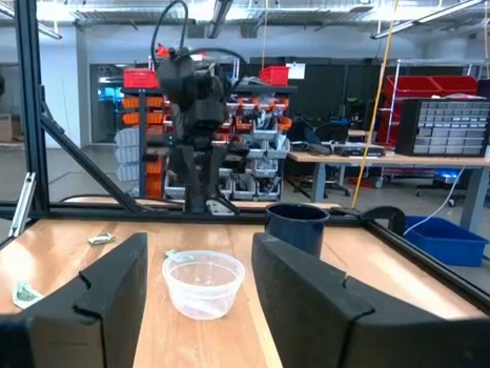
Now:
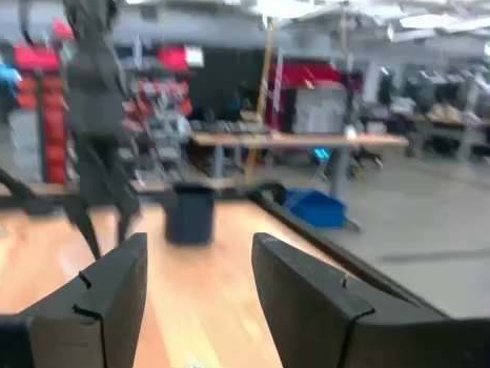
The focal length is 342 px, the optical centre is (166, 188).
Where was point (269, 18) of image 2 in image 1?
[384, 23]
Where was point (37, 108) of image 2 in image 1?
[139, 126]
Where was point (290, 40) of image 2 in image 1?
[411, 47]
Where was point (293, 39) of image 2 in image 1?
[415, 46]
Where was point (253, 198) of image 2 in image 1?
[365, 224]
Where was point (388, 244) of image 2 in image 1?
out of view
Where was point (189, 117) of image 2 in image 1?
[289, 134]
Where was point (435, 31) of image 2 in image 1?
out of view
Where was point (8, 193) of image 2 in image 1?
[118, 204]
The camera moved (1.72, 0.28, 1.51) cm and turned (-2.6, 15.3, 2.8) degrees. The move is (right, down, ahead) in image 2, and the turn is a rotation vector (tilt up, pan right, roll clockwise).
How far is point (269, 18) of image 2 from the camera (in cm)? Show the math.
In image 1: (384, 23)
Lens distortion: small
With the camera's turn undone = (384, 23) rotated by (2.6, -15.3, -2.8) degrees = (268, 17)
Shift in x = 268 - 269 = -1 px, too small to triangulate
Estimated depth ~ 439.8 cm
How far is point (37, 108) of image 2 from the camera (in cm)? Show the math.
In image 1: (139, 126)
Lens distortion: small
With the camera's turn undone = (139, 126) rotated by (2.6, -15.3, -2.8) degrees = (38, 109)
Shift in x = 38 - 37 = 1 px, too small to triangulate
Estimated depth ~ 254.2 cm
